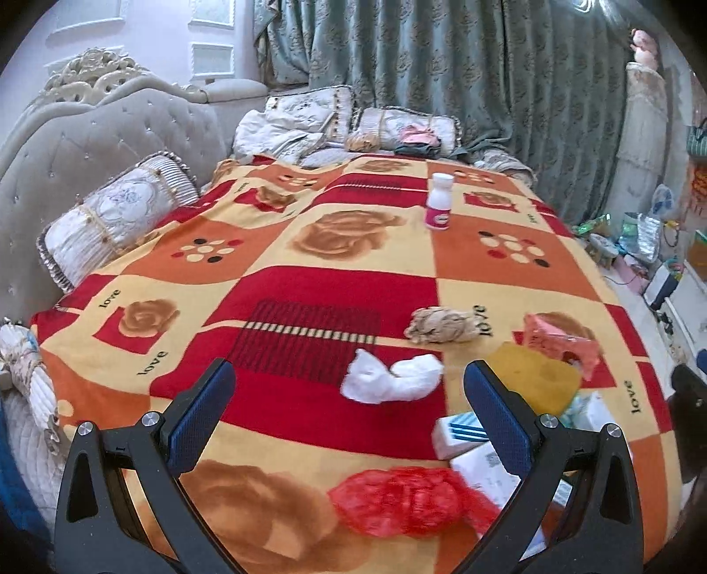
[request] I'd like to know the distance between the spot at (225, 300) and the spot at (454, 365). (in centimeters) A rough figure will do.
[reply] ~32cm
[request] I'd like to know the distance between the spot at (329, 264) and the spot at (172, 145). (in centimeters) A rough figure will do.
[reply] ~103cm
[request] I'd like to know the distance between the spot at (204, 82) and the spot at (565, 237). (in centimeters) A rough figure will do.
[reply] ~197cm
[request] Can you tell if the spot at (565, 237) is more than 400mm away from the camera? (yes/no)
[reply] Yes
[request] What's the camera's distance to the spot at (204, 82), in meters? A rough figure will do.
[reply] ~1.16m
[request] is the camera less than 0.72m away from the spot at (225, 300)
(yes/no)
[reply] Yes
